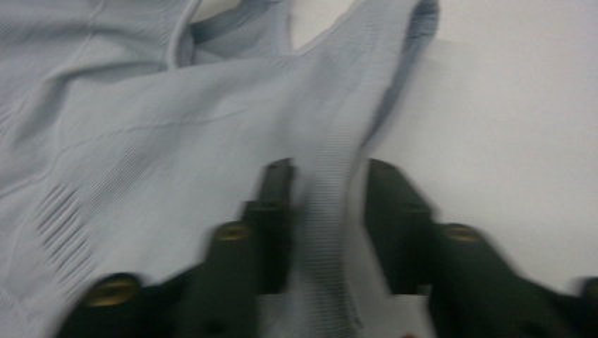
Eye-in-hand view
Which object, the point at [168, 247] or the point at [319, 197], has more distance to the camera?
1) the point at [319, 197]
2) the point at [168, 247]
2) the point at [168, 247]
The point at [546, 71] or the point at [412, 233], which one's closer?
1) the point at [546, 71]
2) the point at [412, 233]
2) the point at [412, 233]
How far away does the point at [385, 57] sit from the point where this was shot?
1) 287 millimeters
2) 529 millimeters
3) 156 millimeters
3) 156 millimeters
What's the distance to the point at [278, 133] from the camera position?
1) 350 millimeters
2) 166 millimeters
2) 166 millimeters
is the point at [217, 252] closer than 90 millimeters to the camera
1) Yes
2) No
1) Yes
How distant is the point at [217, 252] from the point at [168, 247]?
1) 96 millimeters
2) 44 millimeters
1) 96 millimeters
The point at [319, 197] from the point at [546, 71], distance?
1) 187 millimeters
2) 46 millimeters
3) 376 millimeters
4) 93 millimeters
1) 187 millimeters
